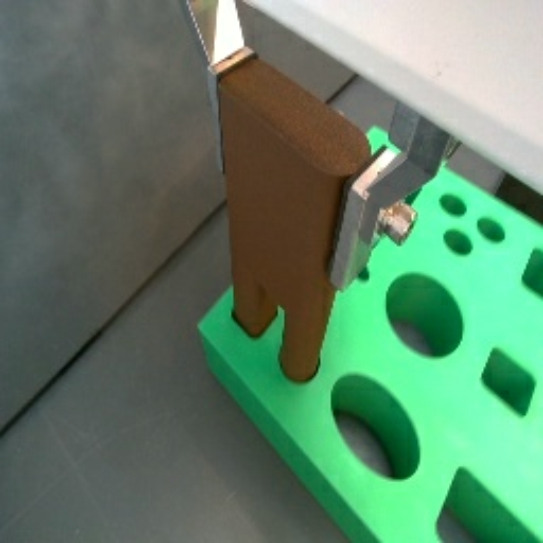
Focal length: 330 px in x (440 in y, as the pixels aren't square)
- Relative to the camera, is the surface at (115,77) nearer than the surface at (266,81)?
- no
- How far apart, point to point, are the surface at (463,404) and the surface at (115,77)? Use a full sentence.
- The direct distance between the surface at (463,404) and the surface at (115,77) works out to 323 millimetres.
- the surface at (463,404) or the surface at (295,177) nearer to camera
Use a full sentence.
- Weighing the surface at (463,404) against the surface at (295,177) for camera distance, the nearer is the surface at (295,177).
